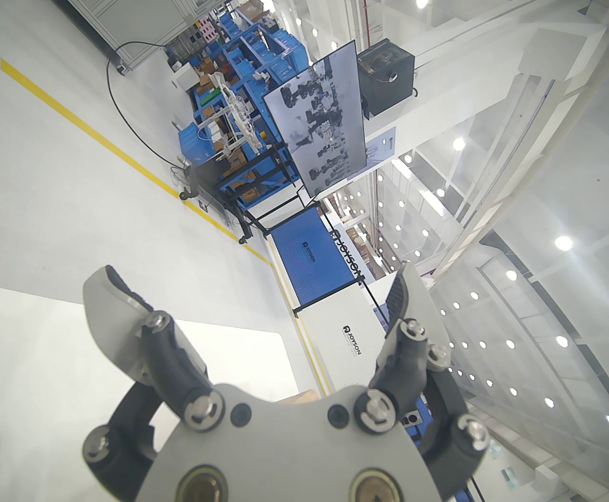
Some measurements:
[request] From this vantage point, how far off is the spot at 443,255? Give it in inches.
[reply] about 233.4 in
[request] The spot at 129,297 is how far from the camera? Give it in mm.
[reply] about 84 mm
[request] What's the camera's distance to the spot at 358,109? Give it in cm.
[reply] about 200.5 cm
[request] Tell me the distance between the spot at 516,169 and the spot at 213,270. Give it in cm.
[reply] about 515.0 cm
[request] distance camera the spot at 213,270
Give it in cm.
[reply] about 190.6 cm
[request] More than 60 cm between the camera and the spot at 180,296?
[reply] yes
